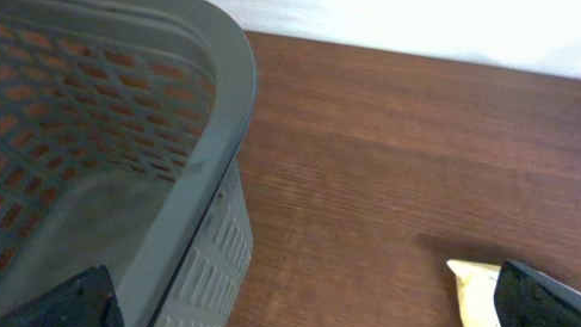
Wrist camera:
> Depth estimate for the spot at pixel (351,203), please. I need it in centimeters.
Roughly 44.5 cm from the viewpoint.
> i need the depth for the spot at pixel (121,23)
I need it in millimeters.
That's 219 mm.
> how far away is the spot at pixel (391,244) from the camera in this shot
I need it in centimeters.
Estimated at 42.0 cm.
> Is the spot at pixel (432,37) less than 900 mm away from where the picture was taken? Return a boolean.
True
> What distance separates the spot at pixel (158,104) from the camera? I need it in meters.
Somewhere near 0.288 m.
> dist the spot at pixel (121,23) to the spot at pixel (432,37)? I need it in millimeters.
I'd say 409 mm.
